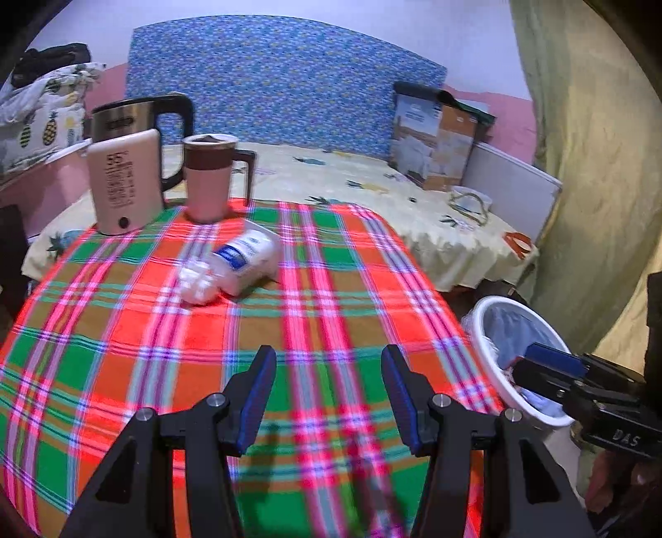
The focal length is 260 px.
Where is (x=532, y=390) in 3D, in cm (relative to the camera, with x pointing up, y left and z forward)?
(-6.5, -12.7, 11.0)

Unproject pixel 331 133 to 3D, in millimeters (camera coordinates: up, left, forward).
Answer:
(896, -21, 1319)

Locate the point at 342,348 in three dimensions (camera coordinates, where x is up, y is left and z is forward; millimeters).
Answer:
(-59, -14, 236)

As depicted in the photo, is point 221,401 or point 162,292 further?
point 162,292

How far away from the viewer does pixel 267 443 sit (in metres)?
0.153

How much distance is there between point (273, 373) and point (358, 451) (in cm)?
10.8

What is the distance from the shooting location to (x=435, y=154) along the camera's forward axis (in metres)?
1.112

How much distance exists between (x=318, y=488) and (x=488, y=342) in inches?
13.36

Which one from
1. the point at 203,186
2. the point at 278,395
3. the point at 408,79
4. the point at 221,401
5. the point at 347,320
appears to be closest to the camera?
the point at 221,401

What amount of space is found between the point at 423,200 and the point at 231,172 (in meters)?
0.864

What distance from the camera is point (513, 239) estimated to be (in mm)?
843

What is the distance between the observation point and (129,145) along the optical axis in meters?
0.246

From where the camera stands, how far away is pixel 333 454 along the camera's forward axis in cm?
15.6

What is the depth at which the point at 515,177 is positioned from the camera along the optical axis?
958 mm

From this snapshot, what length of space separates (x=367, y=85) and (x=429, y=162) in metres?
0.615

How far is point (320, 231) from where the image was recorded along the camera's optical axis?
407mm

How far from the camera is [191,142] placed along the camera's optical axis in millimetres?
292

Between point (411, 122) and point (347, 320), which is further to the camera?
point (411, 122)

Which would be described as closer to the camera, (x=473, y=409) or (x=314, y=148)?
(x=473, y=409)

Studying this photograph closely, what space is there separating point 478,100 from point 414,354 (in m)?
1.758

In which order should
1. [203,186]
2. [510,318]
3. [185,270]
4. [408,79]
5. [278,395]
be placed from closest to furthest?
[278,395] → [185,270] → [203,186] → [510,318] → [408,79]

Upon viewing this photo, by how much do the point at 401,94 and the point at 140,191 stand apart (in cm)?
147.6

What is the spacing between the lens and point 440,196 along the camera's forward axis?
3.709 feet
